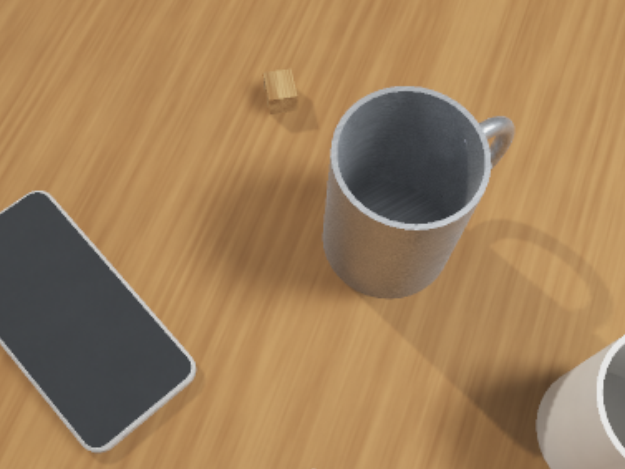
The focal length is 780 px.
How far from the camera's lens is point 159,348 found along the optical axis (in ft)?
1.444

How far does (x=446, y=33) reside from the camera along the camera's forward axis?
1.768ft

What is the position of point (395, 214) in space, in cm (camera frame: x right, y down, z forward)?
(5.2, -1.2, 48.1)

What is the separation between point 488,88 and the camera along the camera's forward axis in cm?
52.3

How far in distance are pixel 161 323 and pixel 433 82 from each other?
240 mm

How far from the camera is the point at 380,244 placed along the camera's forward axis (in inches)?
15.31

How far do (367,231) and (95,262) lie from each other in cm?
17.1

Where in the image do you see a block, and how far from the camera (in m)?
(281, 91), 0.497 m

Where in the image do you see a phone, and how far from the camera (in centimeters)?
(68,320), 44.5 centimeters

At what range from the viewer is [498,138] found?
0.432 meters

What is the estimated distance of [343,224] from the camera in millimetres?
400

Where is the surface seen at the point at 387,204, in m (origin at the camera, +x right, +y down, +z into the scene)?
(0.047, -0.019, 0.483)

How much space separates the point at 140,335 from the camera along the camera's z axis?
443mm

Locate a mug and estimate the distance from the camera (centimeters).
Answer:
(405,181), 48.4 centimeters

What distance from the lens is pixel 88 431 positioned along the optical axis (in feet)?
1.384
